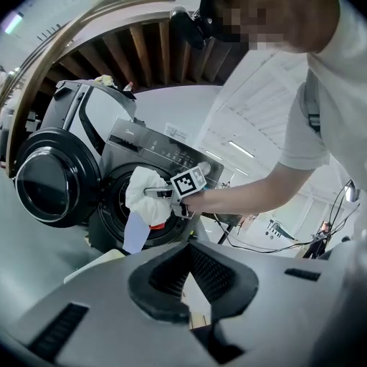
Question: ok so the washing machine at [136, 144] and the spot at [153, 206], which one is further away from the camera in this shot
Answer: The washing machine at [136, 144].

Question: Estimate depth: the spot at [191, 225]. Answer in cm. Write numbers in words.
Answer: Fifty-eight centimetres.

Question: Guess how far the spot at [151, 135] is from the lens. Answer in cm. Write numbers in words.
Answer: Forty-five centimetres.

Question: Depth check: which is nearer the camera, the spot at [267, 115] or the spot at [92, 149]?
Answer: The spot at [92, 149].

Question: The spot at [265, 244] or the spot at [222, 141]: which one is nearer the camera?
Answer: The spot at [265, 244].

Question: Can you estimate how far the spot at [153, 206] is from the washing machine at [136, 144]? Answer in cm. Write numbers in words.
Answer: Thirty centimetres.

